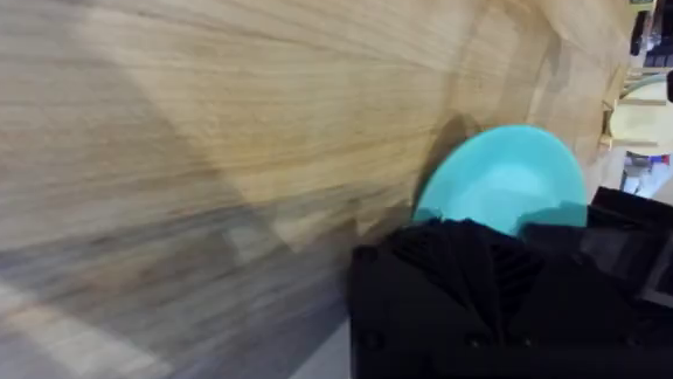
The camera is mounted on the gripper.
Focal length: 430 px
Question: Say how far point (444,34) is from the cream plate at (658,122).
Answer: 56.8 centimeters or so.

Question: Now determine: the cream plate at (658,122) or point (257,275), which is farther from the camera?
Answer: Probably the cream plate at (658,122).

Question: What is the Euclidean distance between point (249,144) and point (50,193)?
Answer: About 4.9 centimeters, straight-line.

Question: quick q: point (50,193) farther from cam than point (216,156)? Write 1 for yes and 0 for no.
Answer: 0

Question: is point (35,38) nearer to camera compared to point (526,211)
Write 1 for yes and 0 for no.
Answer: 1

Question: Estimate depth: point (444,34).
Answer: 19.5 centimeters, roughly.

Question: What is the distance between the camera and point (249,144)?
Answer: I'd say 11.7 centimeters.

